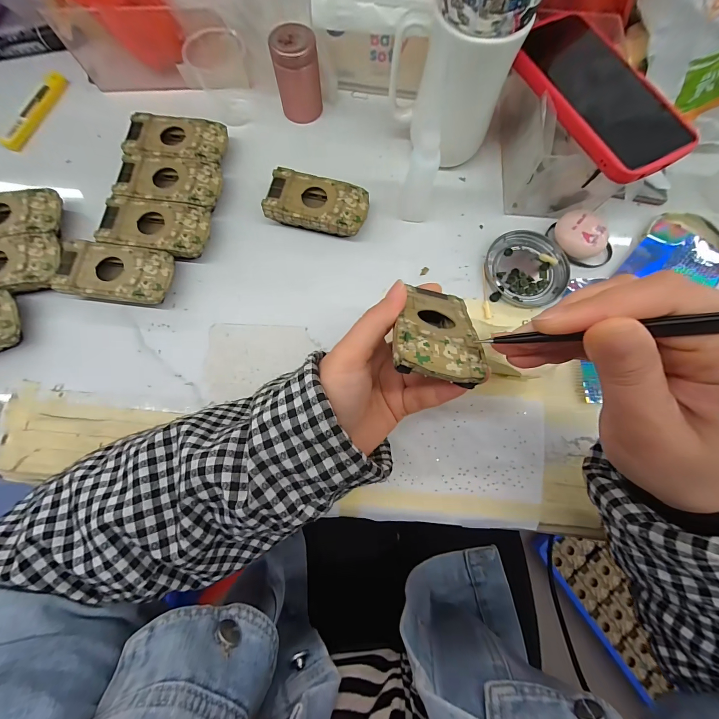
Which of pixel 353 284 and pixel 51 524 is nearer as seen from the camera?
pixel 51 524

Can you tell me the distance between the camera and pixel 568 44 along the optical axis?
1.161 ft

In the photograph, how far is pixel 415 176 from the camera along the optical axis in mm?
278

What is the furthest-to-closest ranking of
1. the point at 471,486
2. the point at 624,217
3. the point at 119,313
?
the point at 624,217 → the point at 119,313 → the point at 471,486

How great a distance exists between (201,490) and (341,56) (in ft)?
1.40

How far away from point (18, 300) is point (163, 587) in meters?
0.29

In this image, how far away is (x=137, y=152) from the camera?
30.7 cm

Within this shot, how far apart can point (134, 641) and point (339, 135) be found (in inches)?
18.38

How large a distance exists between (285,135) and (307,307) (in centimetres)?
20.2

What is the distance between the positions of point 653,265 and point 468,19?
0.27 meters

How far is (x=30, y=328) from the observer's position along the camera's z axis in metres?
0.29

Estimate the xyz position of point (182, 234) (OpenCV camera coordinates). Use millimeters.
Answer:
(-164, -116, 289)

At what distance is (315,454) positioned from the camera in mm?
171

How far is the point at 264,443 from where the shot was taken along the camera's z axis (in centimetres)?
17.2

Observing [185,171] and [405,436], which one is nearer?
[405,436]

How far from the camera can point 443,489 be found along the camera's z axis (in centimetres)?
26.0

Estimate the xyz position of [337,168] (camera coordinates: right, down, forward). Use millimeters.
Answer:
(-24, -207, 339)

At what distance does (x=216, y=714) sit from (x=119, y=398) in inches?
9.10

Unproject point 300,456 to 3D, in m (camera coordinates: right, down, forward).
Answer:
(-0.032, 0.053, 0.170)

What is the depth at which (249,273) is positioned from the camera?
307 mm

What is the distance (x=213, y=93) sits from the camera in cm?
32.1

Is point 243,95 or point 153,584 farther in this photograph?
point 243,95

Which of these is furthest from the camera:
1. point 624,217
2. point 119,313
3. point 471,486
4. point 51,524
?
point 624,217
